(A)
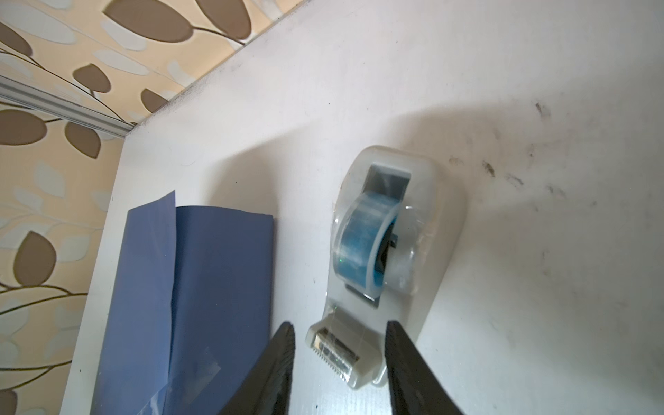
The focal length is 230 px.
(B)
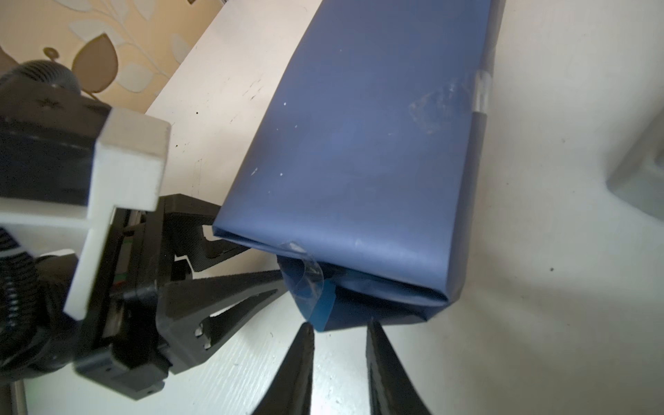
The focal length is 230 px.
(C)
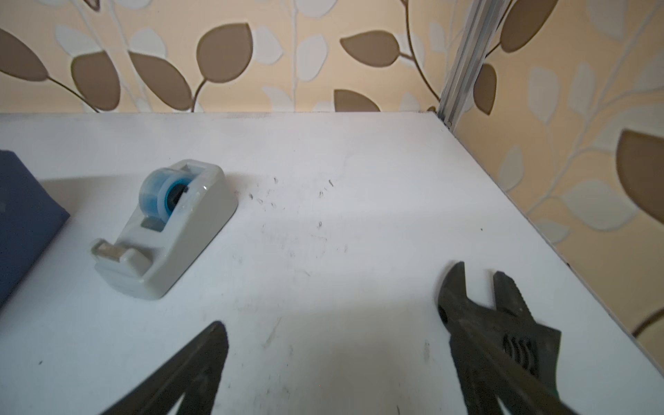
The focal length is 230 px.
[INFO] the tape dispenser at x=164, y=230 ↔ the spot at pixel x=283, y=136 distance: 22 centimeters.
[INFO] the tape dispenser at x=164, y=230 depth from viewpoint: 19 centimeters.
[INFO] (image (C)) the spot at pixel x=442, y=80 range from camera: 47 centimeters.
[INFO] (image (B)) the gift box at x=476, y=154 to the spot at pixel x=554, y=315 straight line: 10 centimeters.
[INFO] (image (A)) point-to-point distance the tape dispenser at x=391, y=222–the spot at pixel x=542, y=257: 8 centimeters.
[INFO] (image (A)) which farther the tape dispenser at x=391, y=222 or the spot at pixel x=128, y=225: The spot at pixel x=128, y=225.
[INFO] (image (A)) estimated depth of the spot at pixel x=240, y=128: 29 centimeters.
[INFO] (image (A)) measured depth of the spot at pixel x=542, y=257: 11 centimeters.
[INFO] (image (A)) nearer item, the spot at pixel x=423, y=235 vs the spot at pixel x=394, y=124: The spot at pixel x=423, y=235.
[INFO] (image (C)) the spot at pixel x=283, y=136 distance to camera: 37 centimeters.
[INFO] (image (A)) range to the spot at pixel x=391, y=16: 19 centimeters.
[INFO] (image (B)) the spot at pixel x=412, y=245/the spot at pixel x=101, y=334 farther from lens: The spot at pixel x=101, y=334.
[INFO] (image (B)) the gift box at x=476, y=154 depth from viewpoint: 9 centimeters.
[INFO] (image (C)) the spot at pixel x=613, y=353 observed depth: 18 centimeters.
